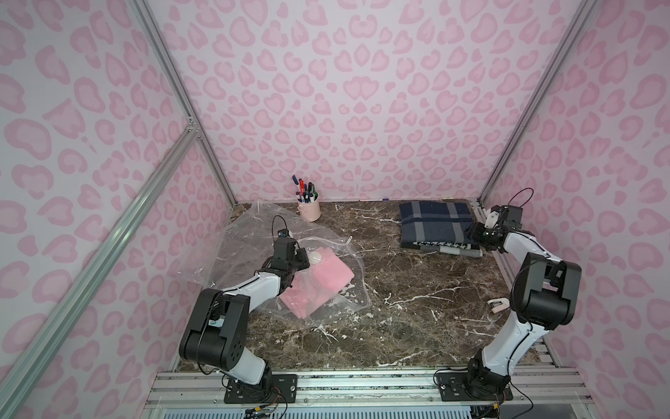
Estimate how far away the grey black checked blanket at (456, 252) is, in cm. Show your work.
Edges: (429, 250), (482, 253)
Real size: about 20.2 cm
Size in pixels = sqrt((482 - 429)^2 + (253 - 250)^2) = 53 px
Focal length: about 260 px
Distance from the camera = focal length * real size / size in pixels = 260 * 20.2 / 53 = 99.1 cm
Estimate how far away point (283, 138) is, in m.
1.033
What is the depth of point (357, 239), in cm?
109.4
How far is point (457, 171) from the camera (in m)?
1.148
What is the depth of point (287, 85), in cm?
88.7
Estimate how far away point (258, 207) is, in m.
1.180
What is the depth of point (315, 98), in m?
0.917
